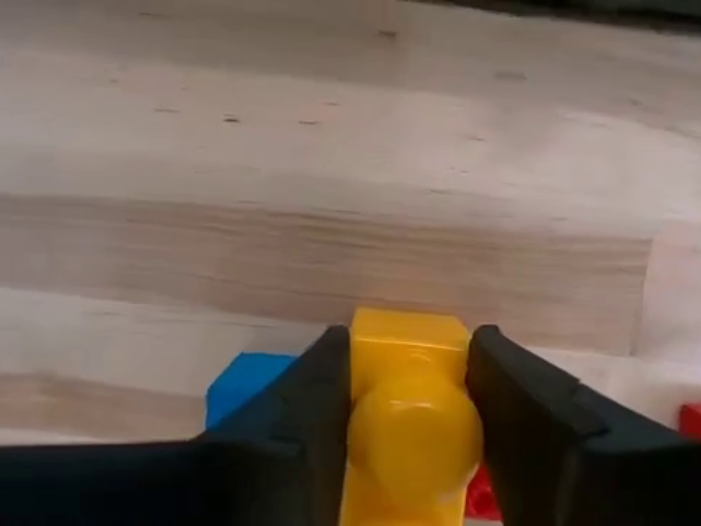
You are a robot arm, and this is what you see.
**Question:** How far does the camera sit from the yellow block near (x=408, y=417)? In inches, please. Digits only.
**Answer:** 3.5

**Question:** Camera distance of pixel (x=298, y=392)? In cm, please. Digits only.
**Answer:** 7.3

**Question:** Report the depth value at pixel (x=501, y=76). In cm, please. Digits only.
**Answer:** 13.9

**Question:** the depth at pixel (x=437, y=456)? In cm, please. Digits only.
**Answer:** 8.8

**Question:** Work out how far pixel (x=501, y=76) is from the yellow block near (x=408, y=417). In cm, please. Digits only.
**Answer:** 10.4

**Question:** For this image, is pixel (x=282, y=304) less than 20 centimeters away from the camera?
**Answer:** Yes.

